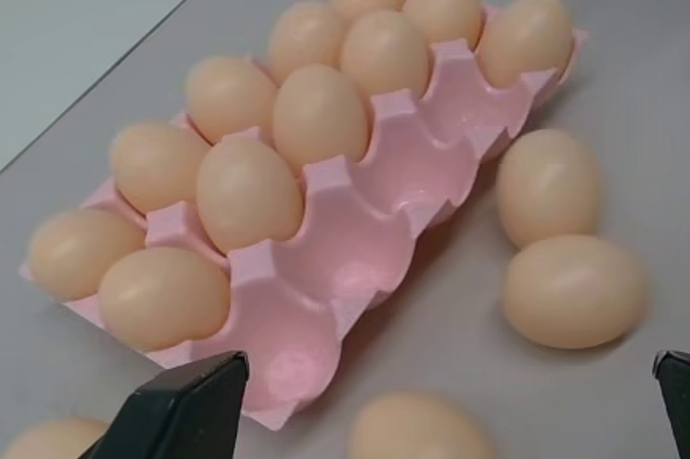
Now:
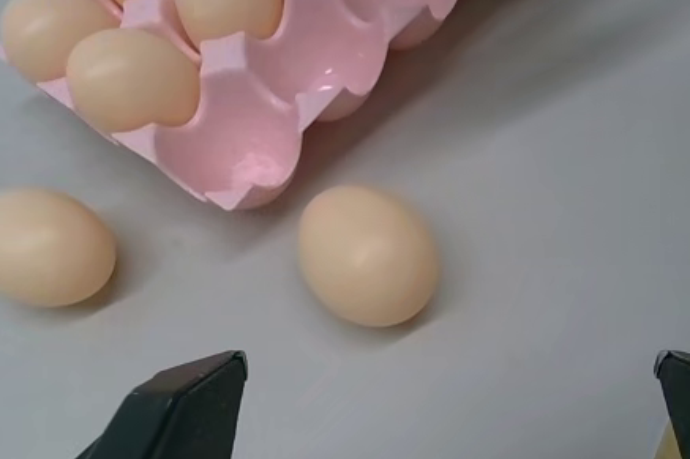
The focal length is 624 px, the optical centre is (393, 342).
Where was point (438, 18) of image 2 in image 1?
[457, 204]
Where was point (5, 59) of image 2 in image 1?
[32, 280]
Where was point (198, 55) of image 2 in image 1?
[225, 262]
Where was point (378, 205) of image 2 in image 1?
[430, 414]
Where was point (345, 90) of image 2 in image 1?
[379, 291]
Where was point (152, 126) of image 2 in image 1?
[187, 343]
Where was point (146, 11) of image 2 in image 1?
[170, 223]
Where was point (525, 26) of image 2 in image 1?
hidden
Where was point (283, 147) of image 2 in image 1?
[319, 349]
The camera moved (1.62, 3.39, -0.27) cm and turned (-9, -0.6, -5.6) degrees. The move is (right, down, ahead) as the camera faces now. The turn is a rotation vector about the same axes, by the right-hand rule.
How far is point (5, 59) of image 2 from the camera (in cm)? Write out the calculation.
In image 1: (32, 280)
Lens distortion: too large to triangulate
Depth by eye ≈ 22.9 cm
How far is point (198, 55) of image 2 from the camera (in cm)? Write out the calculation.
In image 1: (225, 262)
Lens distortion: small
With the camera's turn undone = (225, 262) rotated by (9, 0.6, 5.6) degrees = (240, 143)
Shift in y = 143 - 55 = 88 px
Pixels from centre = 143 - 342 = -199 px
Depth = (focal length × move down - pixels from centre × move ahead) / shift = (624 × 3.39 - (-199) × (-0.27)) / 88 = (2115.36 - 53.73) / 88 = 2061.63 / 88 = 23.4 cm
